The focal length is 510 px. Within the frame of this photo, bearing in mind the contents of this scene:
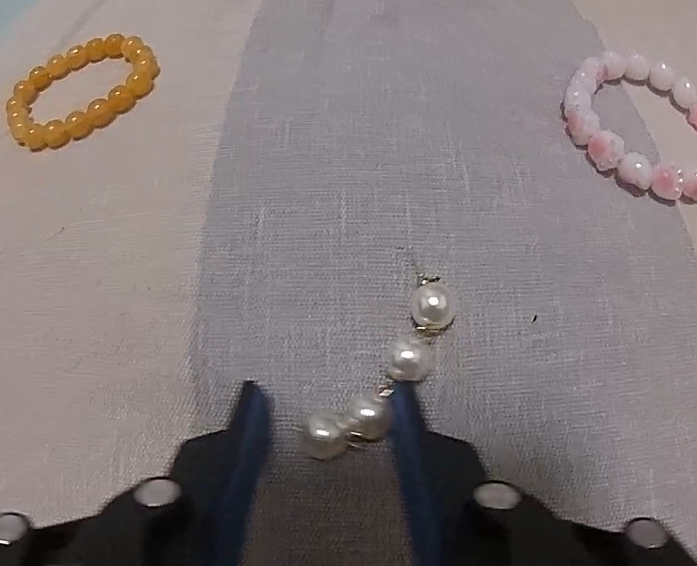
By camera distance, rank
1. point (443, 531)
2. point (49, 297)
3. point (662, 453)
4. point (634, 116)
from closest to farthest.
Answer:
1. point (443, 531)
2. point (662, 453)
3. point (49, 297)
4. point (634, 116)

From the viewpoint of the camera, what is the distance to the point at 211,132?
161 millimetres

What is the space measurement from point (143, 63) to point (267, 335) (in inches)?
5.03

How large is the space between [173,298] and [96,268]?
2.9 centimetres

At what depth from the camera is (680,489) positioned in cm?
10.4

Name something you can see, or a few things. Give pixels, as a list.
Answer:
- yellow bracelet (85, 91)
- pearl strand (395, 371)

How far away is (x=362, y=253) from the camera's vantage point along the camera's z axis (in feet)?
0.452

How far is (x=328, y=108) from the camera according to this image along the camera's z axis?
164 millimetres

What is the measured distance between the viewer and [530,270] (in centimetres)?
13.3

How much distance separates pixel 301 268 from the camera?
136mm

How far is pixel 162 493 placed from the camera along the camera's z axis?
7.4 centimetres

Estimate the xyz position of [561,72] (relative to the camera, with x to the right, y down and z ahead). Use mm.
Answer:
(82, -81, 171)

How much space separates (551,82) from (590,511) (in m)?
0.145

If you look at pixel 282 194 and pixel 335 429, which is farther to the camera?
pixel 282 194

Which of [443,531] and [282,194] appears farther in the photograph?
[282,194]

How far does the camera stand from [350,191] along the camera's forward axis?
14.7cm

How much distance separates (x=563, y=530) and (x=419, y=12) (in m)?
0.196

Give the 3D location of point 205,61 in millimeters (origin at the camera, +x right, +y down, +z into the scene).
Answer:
(-55, -87, 180)
